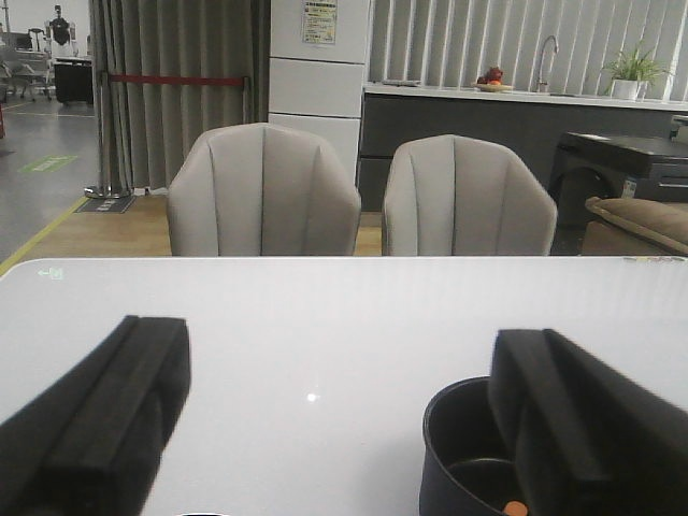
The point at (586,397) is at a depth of 0.101 metres.
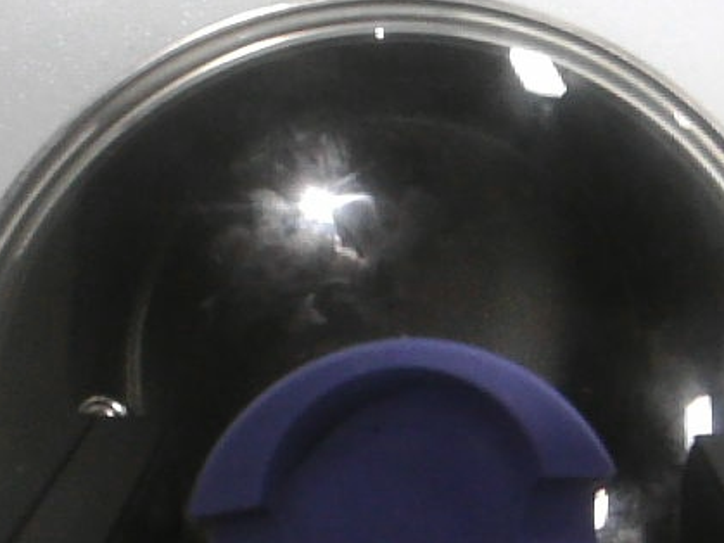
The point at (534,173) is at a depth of 0.233 metres.
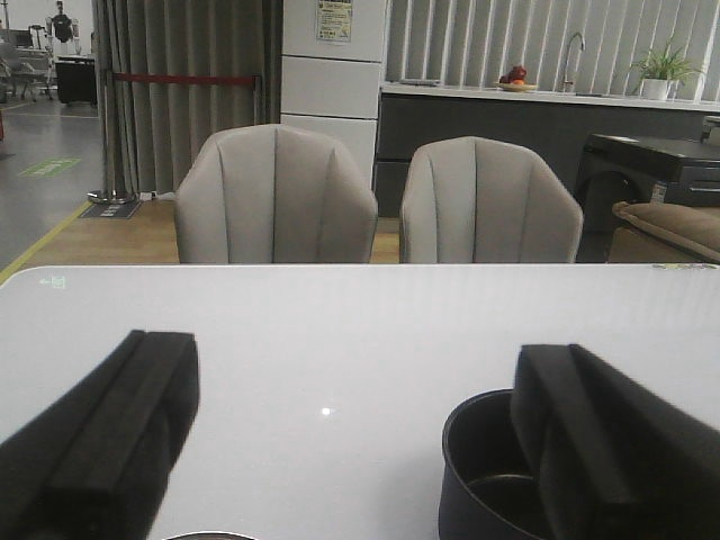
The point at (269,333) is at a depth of 0.719 metres.
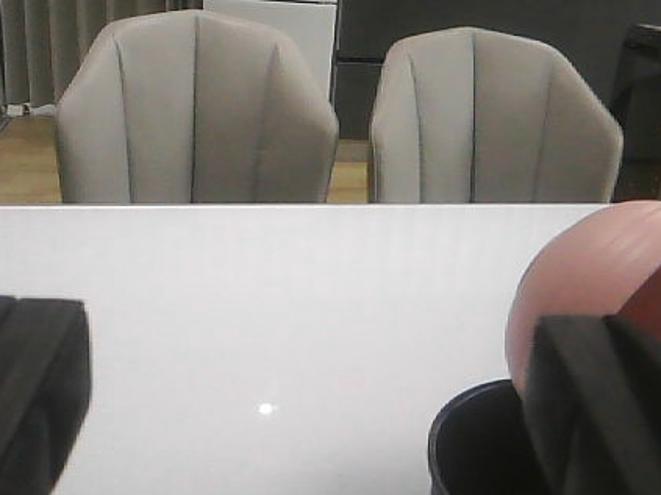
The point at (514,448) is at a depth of 0.498 metres.
